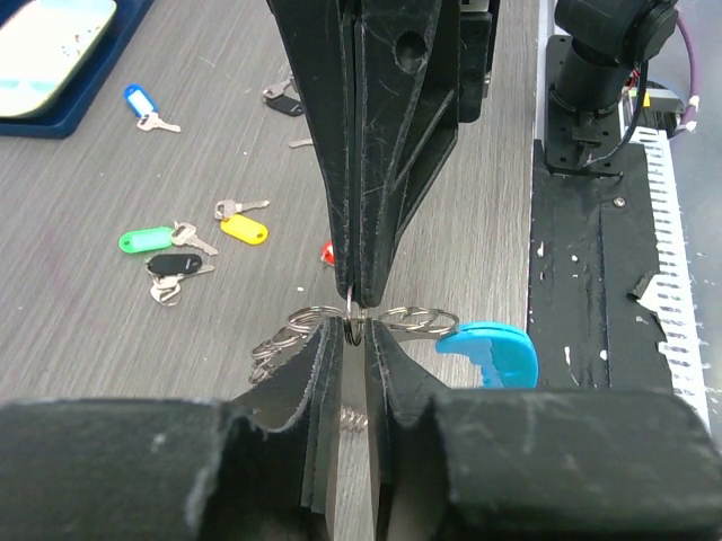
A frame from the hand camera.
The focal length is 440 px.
[request] distance left right from fingers to the yellow-tagged key at (241, 228)? [mm]
[reply] 106 mm left
[request] right of the claw: the green-tagged key at (139, 241)?
[reply] no
[request] How far forward of the tool tip is the yellow-tagged key at (241, 228), along the tool axis? [mm]
[reply] 213 mm
[request] Along the approach direction, how far must the gripper still advance to reach the green-tagged key at (139, 241)? [mm]
[reply] 200 mm
[request] Is the black-tagged key at (164, 264) sitting left or right of the fingertips?
[reply] left
[request] What is the projected distance from the fingertips to the black-tagged key at (164, 264) along the approach direction? [mm]
[reply] 178 mm
